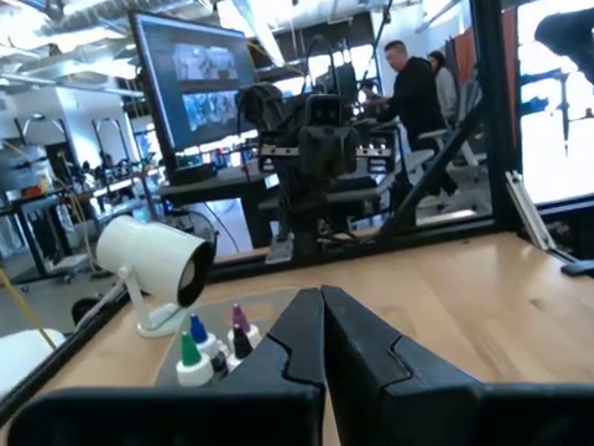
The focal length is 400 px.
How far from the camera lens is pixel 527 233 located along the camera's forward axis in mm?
667

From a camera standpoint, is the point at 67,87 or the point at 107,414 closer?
the point at 107,414

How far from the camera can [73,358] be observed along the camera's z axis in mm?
586

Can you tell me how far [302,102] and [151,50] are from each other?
84.5cm

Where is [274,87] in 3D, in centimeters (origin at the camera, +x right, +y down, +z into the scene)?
(-4.4, -25.2, 74.8)

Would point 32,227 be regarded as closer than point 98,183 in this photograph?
Yes

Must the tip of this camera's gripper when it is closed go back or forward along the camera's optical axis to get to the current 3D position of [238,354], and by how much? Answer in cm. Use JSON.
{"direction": "forward", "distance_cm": 20.2}

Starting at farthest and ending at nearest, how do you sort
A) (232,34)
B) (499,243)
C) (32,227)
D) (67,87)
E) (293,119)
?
(67,87)
(32,227)
(232,34)
(499,243)
(293,119)

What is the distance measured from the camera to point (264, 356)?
0.067 metres

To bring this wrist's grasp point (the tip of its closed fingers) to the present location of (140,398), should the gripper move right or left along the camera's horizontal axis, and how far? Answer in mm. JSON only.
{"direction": "left", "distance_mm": 19}

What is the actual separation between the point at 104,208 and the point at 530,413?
5032mm

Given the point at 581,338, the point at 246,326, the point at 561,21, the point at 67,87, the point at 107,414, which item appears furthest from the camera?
the point at 67,87

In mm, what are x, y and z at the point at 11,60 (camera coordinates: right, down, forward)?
(-3547, -2024, 4801)

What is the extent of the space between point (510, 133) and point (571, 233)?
0.215 m

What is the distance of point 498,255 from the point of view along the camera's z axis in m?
0.645

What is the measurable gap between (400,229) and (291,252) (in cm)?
21.7

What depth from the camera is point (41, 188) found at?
4.036 m

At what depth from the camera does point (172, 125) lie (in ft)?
4.112

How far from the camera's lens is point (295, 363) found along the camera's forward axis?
0.212 ft

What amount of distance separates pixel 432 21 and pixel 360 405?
546.1cm

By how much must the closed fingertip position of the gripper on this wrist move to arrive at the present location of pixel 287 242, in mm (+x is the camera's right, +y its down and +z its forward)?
(-26, 21, 762)

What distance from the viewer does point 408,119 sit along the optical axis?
323.5cm

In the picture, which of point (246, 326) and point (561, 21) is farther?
point (561, 21)

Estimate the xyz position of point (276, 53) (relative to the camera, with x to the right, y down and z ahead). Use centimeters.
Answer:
(-25.9, -209.3, 497.6)

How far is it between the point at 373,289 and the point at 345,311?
54.8 centimetres

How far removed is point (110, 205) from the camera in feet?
14.957

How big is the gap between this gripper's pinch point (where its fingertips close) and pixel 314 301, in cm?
1.5
